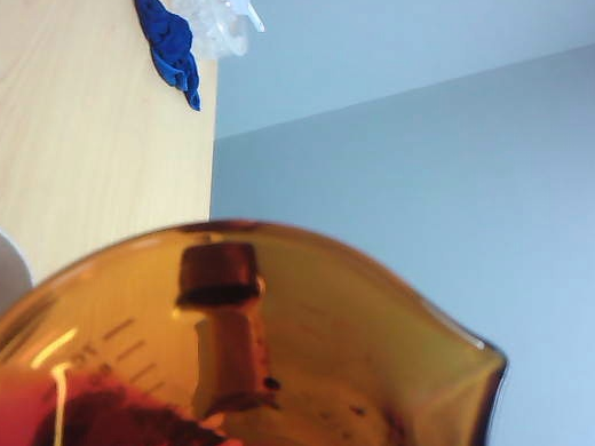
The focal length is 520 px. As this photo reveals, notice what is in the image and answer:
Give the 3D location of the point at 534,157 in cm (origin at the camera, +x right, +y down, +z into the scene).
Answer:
(84.6, -23.4, 186.7)

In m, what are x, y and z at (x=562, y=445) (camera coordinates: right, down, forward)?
(0.703, 0.591, 1.365)

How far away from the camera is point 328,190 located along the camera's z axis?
2.13m

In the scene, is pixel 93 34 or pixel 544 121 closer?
pixel 93 34

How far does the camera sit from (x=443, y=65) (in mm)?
2151

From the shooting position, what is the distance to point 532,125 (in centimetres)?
194.2

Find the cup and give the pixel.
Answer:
(214,404)

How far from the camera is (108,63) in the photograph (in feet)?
1.97

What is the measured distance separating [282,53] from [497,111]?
34.52 inches

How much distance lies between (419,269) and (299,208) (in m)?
0.58

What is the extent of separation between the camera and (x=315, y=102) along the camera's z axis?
2.33 metres

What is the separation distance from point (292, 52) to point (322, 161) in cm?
45.5

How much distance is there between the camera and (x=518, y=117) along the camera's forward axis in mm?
1985

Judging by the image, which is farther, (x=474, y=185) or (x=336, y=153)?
(x=336, y=153)

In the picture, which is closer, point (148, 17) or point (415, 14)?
point (148, 17)

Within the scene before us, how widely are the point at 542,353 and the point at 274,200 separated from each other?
3.858 feet

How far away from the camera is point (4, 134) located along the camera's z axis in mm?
420

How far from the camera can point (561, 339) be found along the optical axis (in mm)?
1507
